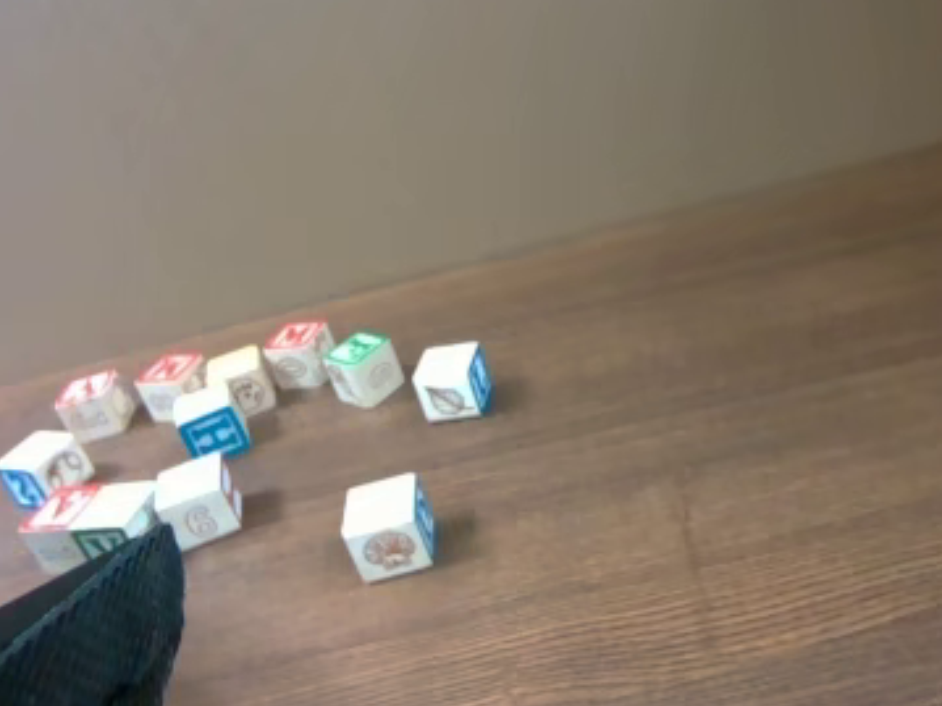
- If a tape measure were stretched from the blue-lettered cube located at (452, 373) to the pale cream cube located at (200, 507), which way would it unroll in the image, right or left?
1) right
2) left
- 2
- A tight bounding box around the blue-lettered cube located at (452, 373) must grow to also include the pale cream cube located at (200, 507). Which side edge has to be pushed outward, the right or left one?
1) right
2) left
- 2
